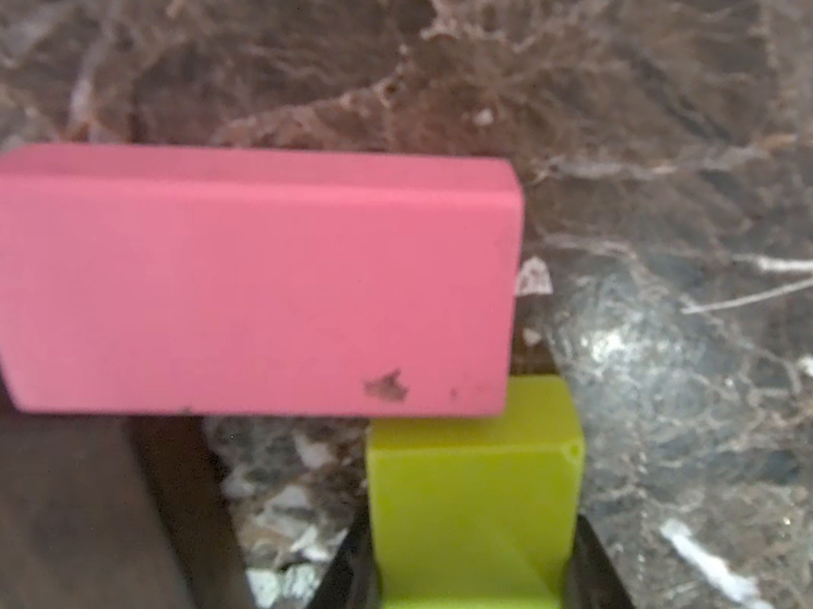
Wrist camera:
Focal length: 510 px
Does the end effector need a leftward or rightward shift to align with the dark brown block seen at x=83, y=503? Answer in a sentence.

From the hand's current position, the dark brown block seen at x=83, y=503 is to the left.

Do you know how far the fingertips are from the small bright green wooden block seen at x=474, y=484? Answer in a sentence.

The gap from the gripper tips to the small bright green wooden block seen at x=474, y=484 is around 0.035 m.

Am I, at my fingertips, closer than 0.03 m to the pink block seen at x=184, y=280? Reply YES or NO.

NO

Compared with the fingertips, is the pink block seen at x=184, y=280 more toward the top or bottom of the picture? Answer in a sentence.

The pink block seen at x=184, y=280 is closer to the top edge than the fingertips.

